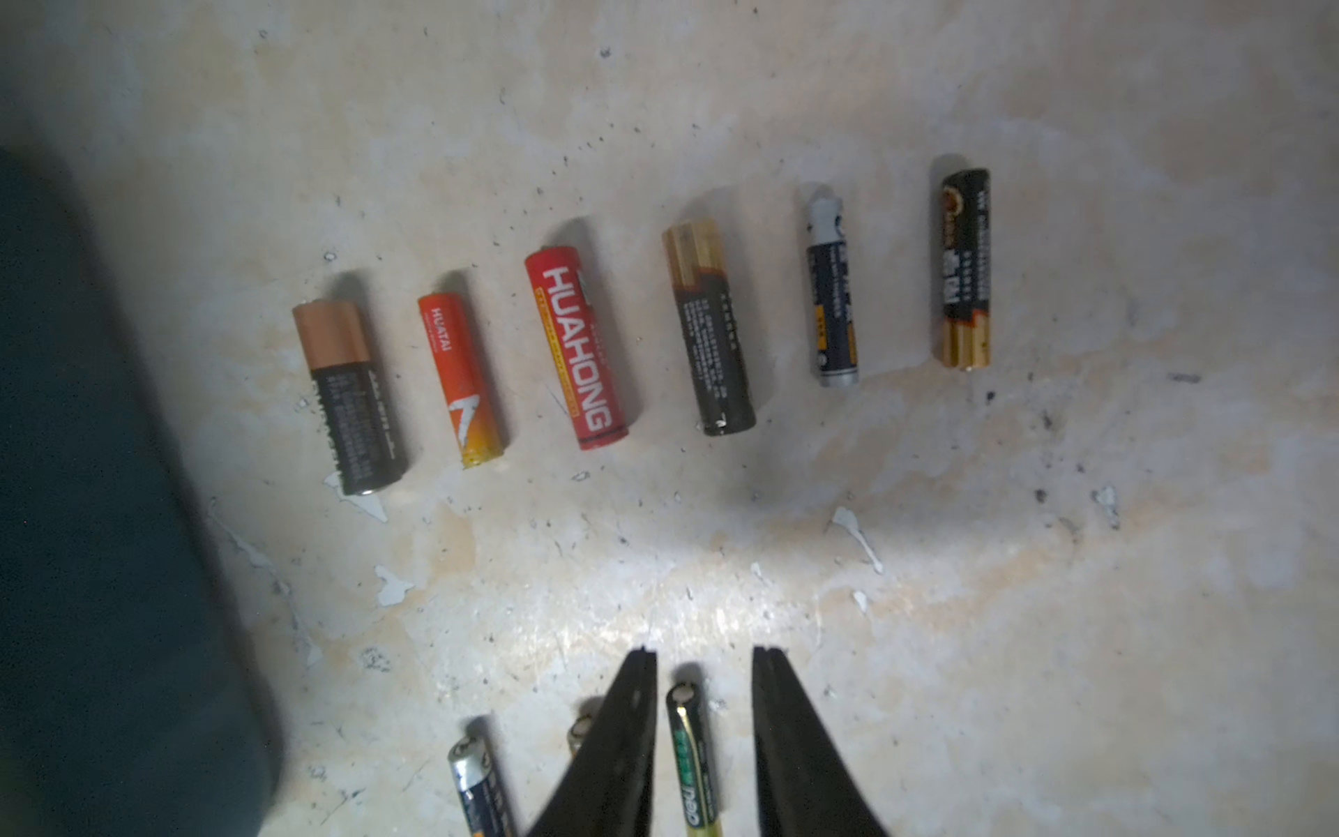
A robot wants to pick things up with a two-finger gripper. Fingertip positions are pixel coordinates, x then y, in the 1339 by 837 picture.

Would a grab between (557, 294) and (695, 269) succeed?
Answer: No

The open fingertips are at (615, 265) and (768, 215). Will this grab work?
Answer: Yes

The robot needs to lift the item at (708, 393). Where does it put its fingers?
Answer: [[642, 349], [778, 313]]

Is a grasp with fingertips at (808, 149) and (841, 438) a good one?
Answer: Yes

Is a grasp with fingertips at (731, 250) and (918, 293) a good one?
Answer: No

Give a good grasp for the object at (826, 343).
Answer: [[764, 307], [892, 287]]

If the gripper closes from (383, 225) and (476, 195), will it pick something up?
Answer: No

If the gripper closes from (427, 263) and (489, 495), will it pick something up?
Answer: Yes

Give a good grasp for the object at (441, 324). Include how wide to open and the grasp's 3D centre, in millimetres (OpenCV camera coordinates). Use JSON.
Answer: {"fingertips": [[418, 394], [525, 363]], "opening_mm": 32, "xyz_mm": [-58, -8, 129]}

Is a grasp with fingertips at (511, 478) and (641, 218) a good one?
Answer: No

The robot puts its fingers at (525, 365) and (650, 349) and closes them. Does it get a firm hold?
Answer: Yes

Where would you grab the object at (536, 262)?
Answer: [[524, 370], [647, 329]]

